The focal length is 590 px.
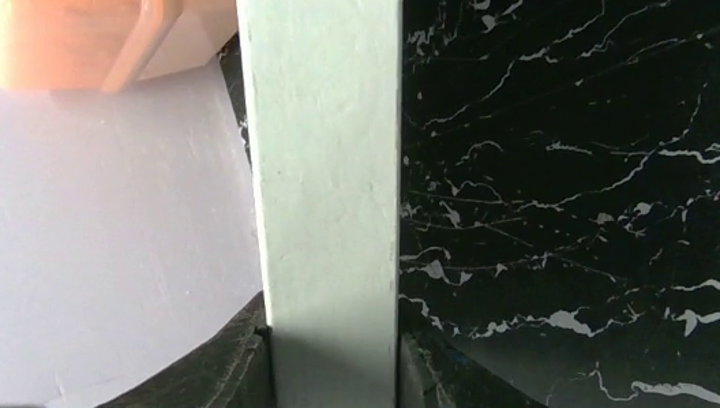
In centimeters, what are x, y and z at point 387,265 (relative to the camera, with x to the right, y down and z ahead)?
(0.5, 1.1, 10.6)

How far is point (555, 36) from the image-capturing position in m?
0.303

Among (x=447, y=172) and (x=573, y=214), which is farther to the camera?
(x=447, y=172)

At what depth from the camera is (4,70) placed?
485 millimetres

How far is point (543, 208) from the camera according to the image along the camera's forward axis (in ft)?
1.092

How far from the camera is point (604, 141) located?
293 millimetres

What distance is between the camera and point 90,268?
0.565 metres

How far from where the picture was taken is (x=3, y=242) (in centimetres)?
53.1

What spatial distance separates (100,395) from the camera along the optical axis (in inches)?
21.64

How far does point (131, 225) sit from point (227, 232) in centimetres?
10.0

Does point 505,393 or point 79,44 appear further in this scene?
point 79,44

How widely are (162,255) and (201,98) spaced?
17.6 cm

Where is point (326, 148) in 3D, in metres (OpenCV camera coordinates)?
(-0.006, -0.009, 0.098)

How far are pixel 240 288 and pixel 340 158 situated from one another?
0.561 m

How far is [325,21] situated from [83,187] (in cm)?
55.2

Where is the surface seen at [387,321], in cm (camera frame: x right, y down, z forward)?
(0.5, 2.2, 11.0)

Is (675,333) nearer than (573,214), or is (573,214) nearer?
(675,333)

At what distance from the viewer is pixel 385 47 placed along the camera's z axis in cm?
9.2

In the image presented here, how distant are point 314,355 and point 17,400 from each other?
52.6 centimetres

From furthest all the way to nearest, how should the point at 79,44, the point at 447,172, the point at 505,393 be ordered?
the point at 79,44
the point at 447,172
the point at 505,393

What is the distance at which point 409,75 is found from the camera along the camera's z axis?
39.6 cm

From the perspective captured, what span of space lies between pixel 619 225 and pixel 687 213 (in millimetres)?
35

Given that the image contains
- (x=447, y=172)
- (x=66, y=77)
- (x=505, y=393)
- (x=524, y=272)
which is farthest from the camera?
(x=66, y=77)
